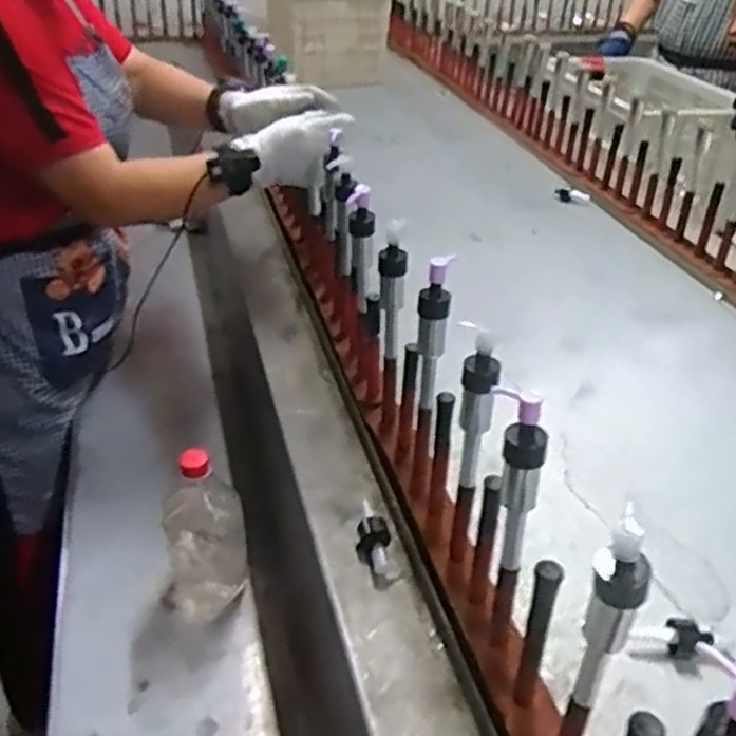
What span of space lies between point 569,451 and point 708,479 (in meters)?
0.160

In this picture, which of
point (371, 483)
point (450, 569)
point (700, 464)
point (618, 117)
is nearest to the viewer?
point (450, 569)

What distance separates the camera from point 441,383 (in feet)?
2.384

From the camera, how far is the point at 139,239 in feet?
4.736

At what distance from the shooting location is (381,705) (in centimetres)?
62.1

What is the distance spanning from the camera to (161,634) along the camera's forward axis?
34.20 inches

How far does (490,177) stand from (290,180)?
0.628m

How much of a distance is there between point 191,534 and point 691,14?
173.7 cm

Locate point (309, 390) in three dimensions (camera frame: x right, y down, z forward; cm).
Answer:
(-7.1, 2.7, 94.2)

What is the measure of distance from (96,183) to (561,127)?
3.406ft

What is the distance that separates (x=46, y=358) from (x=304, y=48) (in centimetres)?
117.5

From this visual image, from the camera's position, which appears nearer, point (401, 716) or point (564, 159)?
point (401, 716)

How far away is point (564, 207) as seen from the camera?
56.76 inches

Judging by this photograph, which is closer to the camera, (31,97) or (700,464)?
(700,464)

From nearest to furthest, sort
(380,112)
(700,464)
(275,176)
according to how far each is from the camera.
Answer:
(700,464) < (275,176) < (380,112)

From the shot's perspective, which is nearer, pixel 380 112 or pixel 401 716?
pixel 401 716

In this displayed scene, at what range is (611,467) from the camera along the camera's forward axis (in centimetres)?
89.2

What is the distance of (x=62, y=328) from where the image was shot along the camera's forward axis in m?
1.059

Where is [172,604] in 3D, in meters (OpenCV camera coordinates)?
(-0.222, 0.268, 0.883)

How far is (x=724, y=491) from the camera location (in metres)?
0.878

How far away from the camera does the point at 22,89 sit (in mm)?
1084

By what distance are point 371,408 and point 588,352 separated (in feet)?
1.181

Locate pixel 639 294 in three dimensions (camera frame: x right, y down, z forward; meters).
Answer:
(0.429, -0.118, 1.214)
